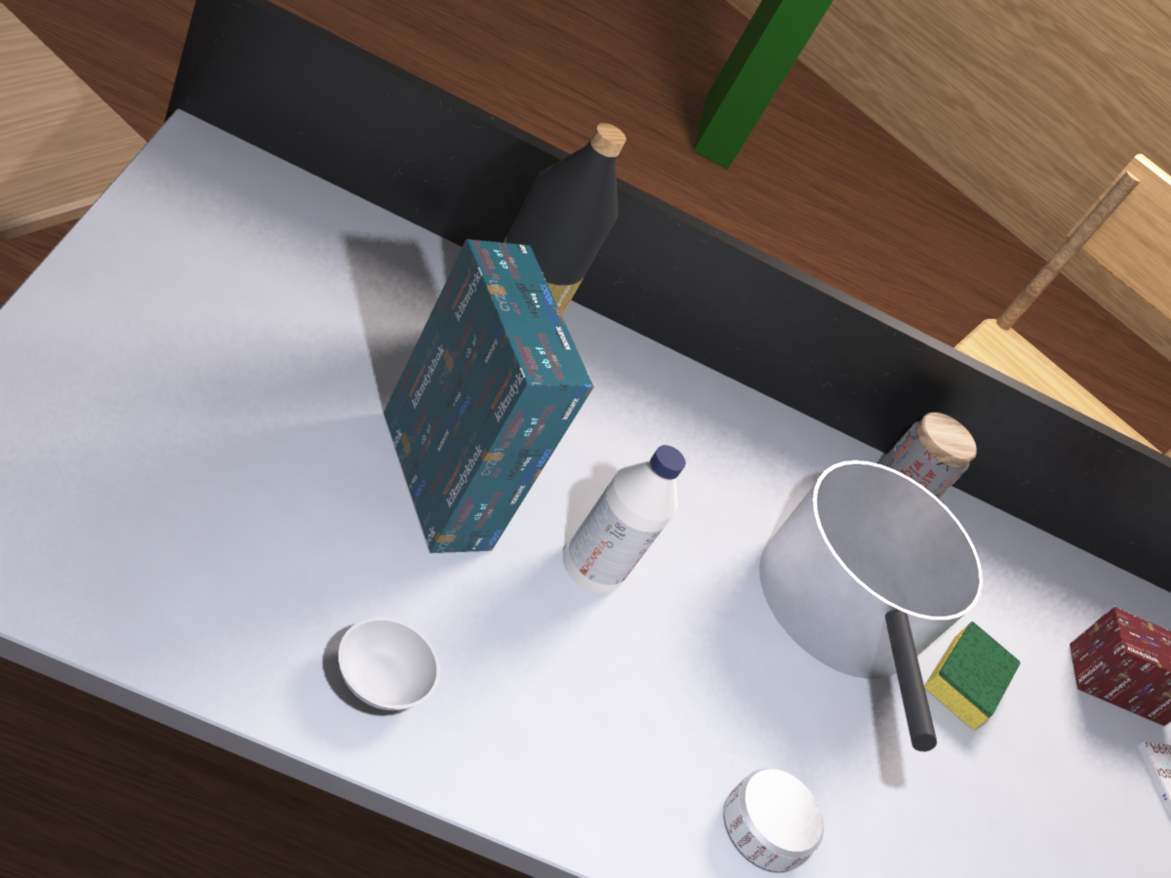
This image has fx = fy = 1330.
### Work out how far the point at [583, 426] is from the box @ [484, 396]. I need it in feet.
1.0

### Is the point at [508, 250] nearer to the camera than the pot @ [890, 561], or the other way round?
point at [508, 250]

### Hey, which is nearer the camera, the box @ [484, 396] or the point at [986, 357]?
box @ [484, 396]

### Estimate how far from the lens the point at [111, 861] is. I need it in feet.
5.3

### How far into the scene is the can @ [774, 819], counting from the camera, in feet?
3.8

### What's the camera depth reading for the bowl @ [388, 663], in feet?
3.7

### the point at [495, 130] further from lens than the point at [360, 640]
yes

